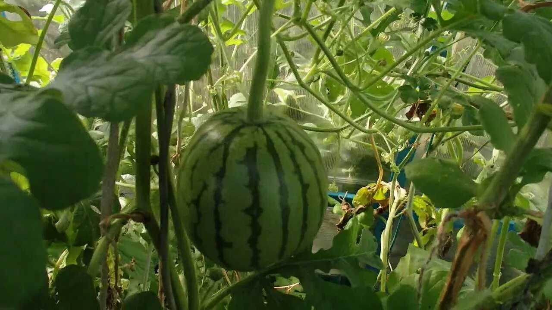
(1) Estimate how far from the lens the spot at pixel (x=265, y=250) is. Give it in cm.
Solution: 71.0 centimetres.
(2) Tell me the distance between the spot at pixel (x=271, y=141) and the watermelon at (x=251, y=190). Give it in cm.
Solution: 5.8 centimetres.
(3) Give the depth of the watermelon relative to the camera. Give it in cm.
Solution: 69.1 centimetres.
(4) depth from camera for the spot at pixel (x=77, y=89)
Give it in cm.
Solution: 48.9 centimetres.
